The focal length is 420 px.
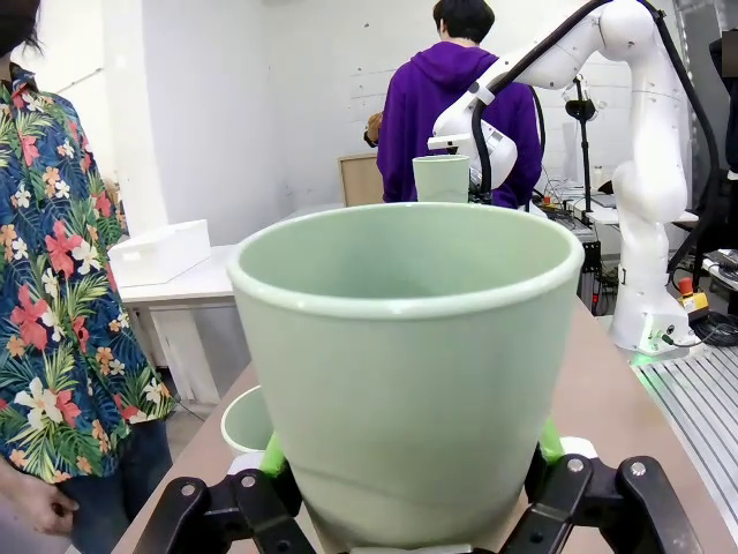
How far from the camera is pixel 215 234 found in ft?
7.396

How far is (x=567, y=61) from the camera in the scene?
0.656 m

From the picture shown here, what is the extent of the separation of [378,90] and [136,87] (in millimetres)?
2105

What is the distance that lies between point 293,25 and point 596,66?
2571 mm

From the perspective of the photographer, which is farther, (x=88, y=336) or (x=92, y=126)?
(x=92, y=126)

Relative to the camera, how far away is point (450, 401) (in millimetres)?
69

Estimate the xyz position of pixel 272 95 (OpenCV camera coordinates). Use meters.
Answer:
(-0.828, -1.593, 3.209)

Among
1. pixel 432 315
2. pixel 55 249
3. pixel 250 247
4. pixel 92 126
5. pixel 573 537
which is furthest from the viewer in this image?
pixel 92 126

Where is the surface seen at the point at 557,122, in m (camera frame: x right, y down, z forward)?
(1.402, -1.215, 2.770)

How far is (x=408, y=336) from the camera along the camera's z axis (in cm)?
6.3

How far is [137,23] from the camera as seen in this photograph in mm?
1499

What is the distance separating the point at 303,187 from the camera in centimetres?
351.9

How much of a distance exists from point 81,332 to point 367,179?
2.200m

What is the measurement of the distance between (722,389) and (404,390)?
0.877 m

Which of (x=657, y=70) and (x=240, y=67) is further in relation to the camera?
(x=240, y=67)

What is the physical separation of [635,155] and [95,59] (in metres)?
2.838

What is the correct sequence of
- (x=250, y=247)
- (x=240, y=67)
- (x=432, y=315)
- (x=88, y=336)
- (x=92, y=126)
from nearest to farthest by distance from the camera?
(x=432, y=315) < (x=250, y=247) < (x=88, y=336) < (x=92, y=126) < (x=240, y=67)

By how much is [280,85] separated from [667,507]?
3.710 metres

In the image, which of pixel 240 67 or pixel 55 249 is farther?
pixel 240 67

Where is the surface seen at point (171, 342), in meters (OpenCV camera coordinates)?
(-1.081, 0.311, 2.072)

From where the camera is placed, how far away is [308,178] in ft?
11.450

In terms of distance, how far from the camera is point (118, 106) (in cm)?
165.2

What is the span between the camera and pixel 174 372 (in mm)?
2150
